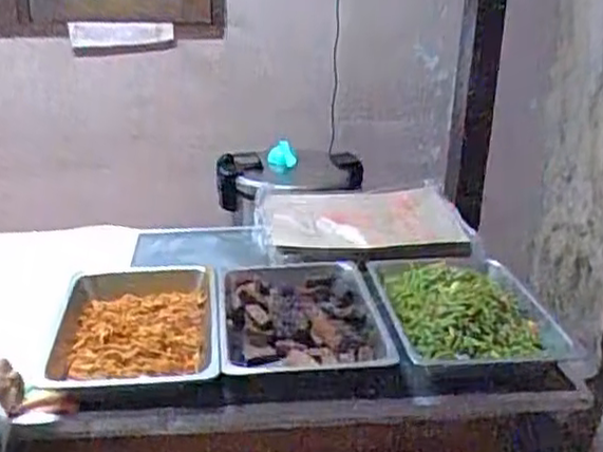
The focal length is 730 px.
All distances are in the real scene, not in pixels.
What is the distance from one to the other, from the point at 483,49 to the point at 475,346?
59.0 centimetres

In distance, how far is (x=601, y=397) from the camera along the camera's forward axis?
86.18 inches

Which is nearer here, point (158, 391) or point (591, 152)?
point (158, 391)

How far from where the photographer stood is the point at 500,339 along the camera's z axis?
1.15 m

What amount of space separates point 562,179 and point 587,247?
24.7 centimetres

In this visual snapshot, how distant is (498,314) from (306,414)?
1.207 feet

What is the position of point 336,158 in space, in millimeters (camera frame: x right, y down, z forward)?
(115, -222, 2431)

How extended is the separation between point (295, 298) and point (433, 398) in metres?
0.33

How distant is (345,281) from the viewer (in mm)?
1306

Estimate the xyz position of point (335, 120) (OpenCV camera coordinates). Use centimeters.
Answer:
(11.6, -36.3, 254.0)

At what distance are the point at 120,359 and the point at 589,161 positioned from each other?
5.712 feet

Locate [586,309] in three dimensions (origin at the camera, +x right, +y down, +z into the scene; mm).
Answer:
(861, 254, 2256)

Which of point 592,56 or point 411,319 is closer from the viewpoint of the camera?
point 411,319

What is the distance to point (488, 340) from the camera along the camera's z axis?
3.765 ft

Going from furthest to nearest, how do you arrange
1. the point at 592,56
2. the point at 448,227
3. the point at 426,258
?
the point at 592,56 → the point at 448,227 → the point at 426,258

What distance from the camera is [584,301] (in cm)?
229.1

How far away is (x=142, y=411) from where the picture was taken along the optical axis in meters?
1.03

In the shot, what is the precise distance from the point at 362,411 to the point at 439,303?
9.98 inches

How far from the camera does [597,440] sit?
2108 mm

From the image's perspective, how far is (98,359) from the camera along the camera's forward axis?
113.3 cm

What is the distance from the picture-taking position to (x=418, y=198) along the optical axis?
161.6 cm

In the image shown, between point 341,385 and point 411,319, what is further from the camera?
point 411,319

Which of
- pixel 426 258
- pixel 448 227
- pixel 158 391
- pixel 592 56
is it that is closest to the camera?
pixel 158 391
